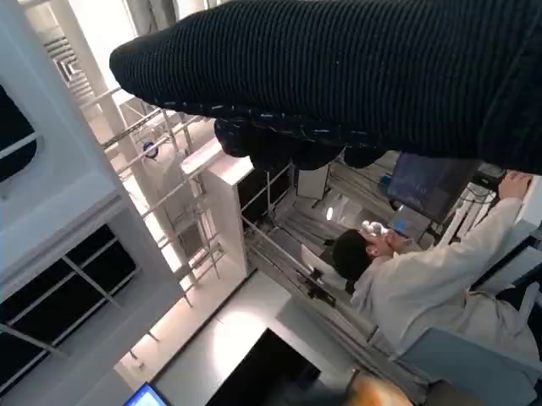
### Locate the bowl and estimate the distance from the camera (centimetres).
no bowl in this image

